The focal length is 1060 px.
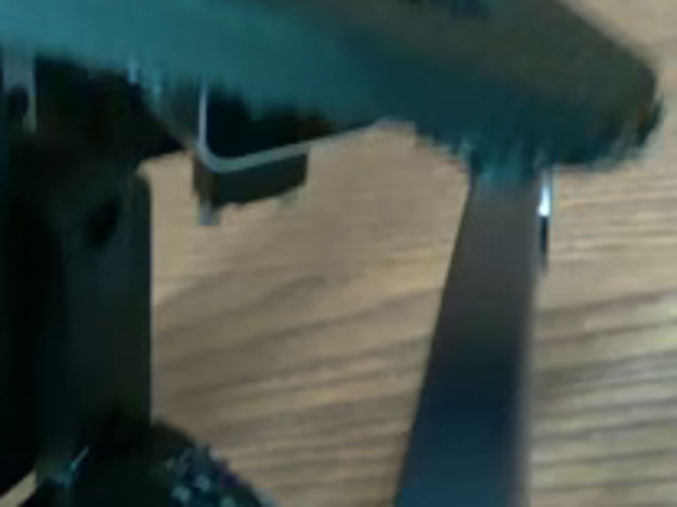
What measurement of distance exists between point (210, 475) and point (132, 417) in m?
0.016

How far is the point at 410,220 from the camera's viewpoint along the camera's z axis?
1.232ft

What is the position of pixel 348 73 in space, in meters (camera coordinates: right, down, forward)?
(0.001, -0.013, 0.079)

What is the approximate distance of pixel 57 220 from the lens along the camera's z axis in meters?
0.149

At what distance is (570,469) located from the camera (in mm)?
295

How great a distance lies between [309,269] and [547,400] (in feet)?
0.360

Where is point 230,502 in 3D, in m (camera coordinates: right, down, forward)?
(-0.017, 0.040, 0.176)

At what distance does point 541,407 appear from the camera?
311 millimetres

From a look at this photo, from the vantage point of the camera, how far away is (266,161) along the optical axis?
0.192m

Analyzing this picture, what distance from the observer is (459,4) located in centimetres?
9.1

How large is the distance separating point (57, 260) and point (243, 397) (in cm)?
22.0

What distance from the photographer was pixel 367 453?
1.081 ft

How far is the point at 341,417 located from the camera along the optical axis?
34.2cm

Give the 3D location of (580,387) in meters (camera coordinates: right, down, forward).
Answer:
(0.072, 0.040, 0.308)

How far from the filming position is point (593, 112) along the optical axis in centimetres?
7.9
